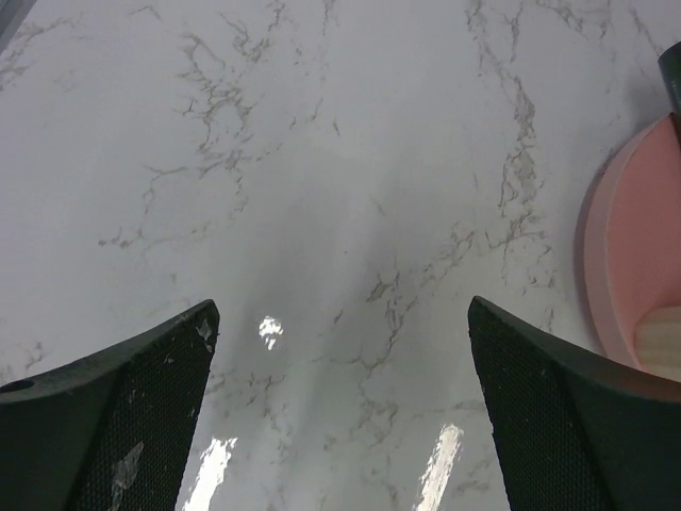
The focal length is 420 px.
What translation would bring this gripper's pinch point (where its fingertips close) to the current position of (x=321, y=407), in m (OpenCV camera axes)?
(-0.009, 0.048, 0.035)

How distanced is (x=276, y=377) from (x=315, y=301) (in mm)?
38

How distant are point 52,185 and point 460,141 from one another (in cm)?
20.1

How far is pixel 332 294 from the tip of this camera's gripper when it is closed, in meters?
0.045

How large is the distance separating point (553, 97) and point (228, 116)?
0.170 metres

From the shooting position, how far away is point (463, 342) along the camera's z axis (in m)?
0.193

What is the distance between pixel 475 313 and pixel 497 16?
17.6 centimetres

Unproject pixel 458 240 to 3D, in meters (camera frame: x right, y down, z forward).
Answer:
(0.054, -0.008, 0.202)

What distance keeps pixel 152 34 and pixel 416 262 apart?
17.9cm

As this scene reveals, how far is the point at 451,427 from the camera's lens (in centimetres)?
18.5

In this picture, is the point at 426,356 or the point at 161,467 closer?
the point at 161,467

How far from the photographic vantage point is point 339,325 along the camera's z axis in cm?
19.2

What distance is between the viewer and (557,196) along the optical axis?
0.209m

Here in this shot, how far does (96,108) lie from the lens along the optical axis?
0.206 meters

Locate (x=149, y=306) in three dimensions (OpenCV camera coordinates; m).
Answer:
(-0.090, 0.023, 0.189)

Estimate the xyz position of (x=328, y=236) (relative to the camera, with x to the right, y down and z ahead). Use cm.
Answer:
(-0.9, -0.9, 20.0)

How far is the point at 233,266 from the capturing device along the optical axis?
0.639 feet

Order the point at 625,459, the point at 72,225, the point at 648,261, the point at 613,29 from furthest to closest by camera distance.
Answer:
the point at 613,29, the point at 72,225, the point at 648,261, the point at 625,459

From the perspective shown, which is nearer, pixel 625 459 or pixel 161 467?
pixel 625 459

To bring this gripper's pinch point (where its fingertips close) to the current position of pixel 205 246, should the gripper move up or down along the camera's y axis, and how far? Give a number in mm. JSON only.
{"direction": "up", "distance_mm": 23}

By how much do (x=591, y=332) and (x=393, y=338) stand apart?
0.095m

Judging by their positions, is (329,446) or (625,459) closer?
(625,459)

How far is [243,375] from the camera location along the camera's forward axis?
0.185 meters

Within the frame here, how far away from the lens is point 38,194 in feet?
0.645

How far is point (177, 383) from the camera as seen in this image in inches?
4.51

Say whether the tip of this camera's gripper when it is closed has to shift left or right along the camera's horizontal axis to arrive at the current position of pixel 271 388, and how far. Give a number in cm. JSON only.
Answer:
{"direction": "left", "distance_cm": 3.1}

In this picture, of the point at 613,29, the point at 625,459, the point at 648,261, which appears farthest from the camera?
the point at 613,29
